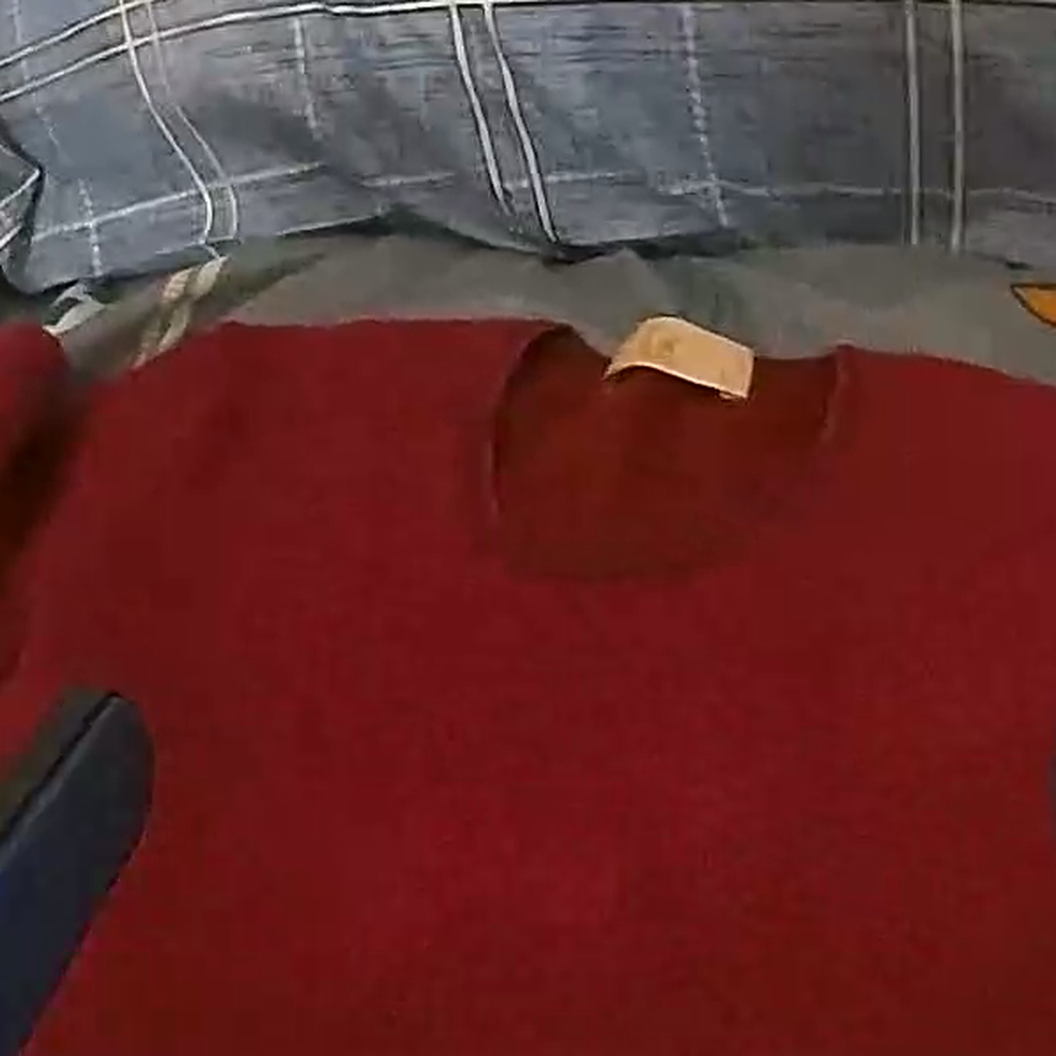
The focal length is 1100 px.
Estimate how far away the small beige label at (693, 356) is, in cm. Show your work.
True span ≈ 4.1 cm
Endpoints: (620, 343), (754, 368)
Span in the image = √((754 - 620)² + (368 - 343)²) = 136 px
Depth = focal length × true span / span in the image = 1100 × 4.1 / 136 = 33.2 cm
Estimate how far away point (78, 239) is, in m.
0.488
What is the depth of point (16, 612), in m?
0.283
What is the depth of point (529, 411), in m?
0.328
